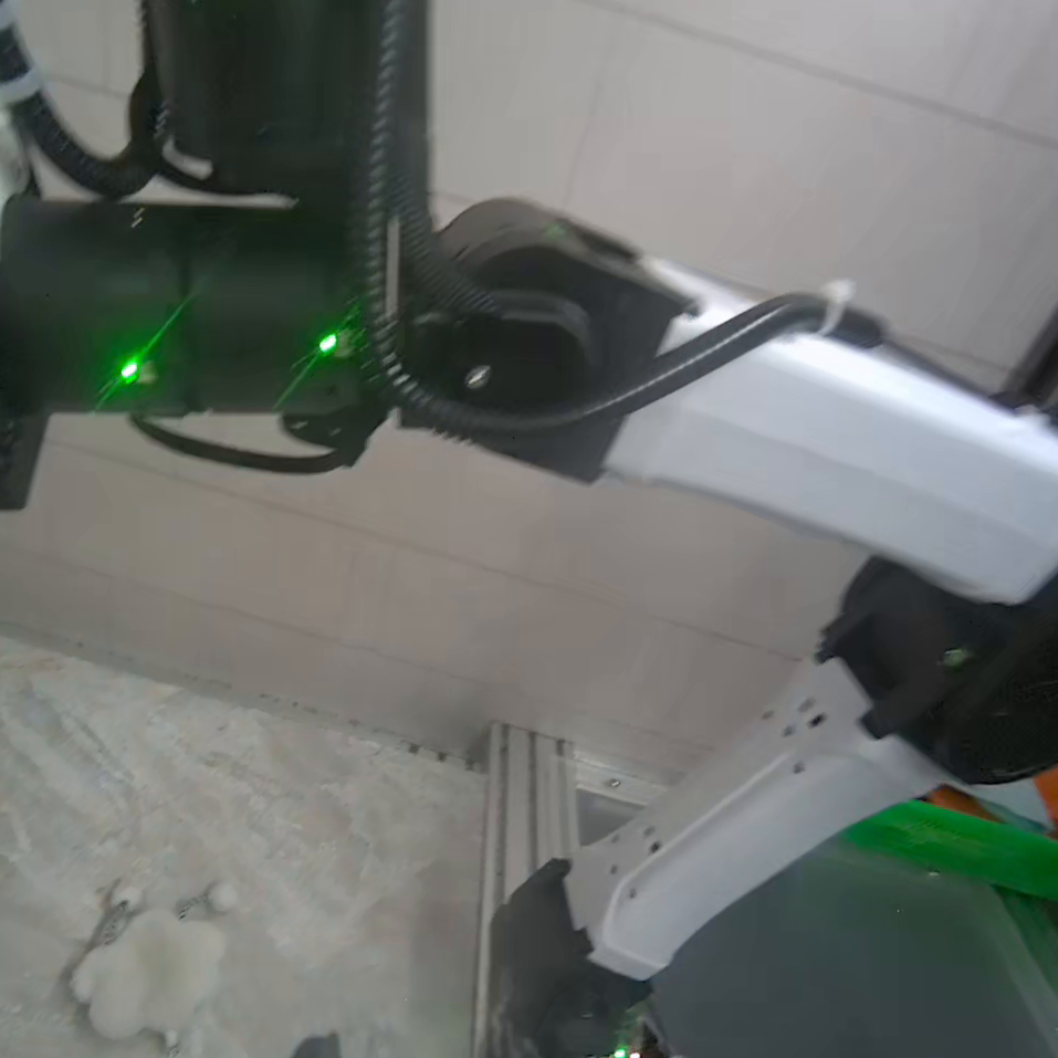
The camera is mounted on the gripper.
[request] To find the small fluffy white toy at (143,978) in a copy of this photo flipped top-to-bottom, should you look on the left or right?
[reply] left
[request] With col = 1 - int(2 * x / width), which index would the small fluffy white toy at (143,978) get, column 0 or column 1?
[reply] column 1
